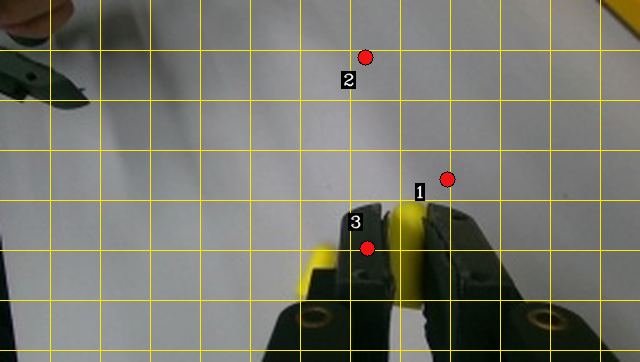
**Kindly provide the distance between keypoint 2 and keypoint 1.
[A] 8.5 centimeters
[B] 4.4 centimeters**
A

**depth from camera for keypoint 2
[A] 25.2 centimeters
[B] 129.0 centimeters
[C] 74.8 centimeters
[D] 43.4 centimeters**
A

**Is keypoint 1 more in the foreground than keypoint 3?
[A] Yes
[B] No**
B

